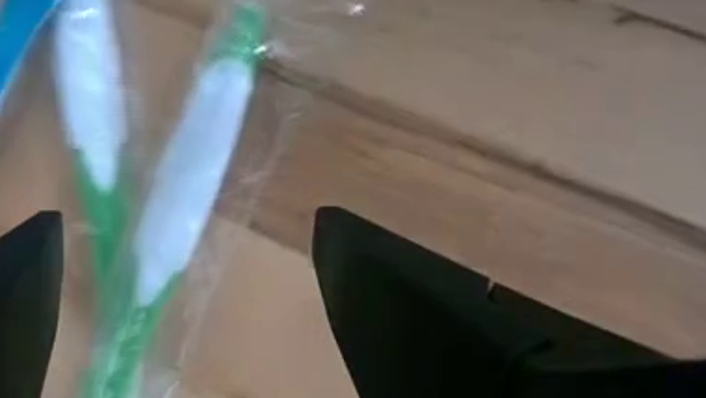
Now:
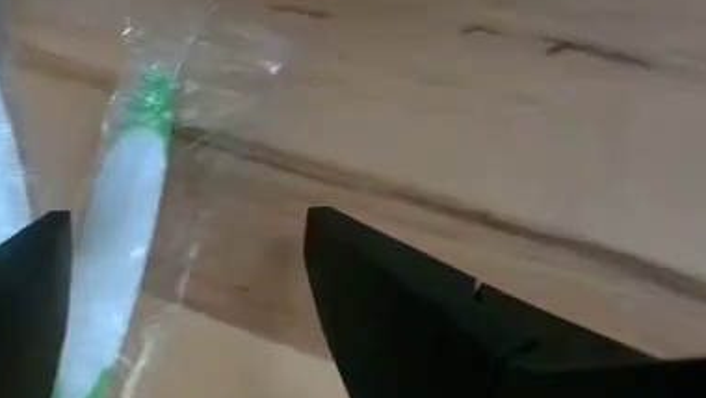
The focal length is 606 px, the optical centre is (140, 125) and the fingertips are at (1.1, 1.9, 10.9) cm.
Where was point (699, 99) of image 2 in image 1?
out of view
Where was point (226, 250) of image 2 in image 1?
[293, 179]
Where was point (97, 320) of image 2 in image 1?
[174, 224]
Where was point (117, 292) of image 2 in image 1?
[194, 203]
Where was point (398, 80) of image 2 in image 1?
[472, 37]
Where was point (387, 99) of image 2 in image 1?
[460, 53]
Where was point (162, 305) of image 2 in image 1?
[230, 225]
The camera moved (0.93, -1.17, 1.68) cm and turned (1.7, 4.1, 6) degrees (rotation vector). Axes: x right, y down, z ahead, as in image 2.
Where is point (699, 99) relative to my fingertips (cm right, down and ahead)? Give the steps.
Match in image 1: out of view, so can't triangulate
Depth ≈ 9.5 cm
Right of the camera = (x - centre x) · depth / focal length = (699 - 140) · 9.5 / 606 = 8.8 cm
Down from the camera = (y - centre y) · depth / focal length = (99 - 125) · 9.5 / 606 = -0.4 cm
Offset = (right, down, depth) - fingertips = (8.8, -0.4, 9.5) - (1.1, 1.9, 10.9) = (7.7, -2.3, -1.4) cm
Is that point where the fingertips would close? no
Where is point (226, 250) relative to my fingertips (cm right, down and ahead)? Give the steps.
Match in image 1: (293, 179)
Lens distortion: small
Without the rotation = (293, 179) rotated by (-1.7, -4.1, -6) degrees = (254, 182)
Parallax in y = 182 - 250 = -68 px
Pixels from centre = 182 - 125 = 57 px
Depth = (focal length · move down - pixels from centre · move ahead) / parallax = (606 · (-1.17) - 57 · 1.68) / (-68) = (-709.02 - 95.76) / (-68) = -804.78 / (-68) = 11.8 cm
Right of the camera = (x - centre x) · depth / focal length = (226 - 140) · 11.8 / 606 = 1.7 cm
Down from the camera = (y - centre y) · depth / focal length = (250 - 125) · 11.8 / 606 = 2.4 cm
Offset = (right, down, depth) - fingertips = (1.7, 2.4, 11.8) - (1.1, 1.9, 10.9) = (0.6, 0.5, 0.9) cm
Is that point where the fingertips would close? maybe
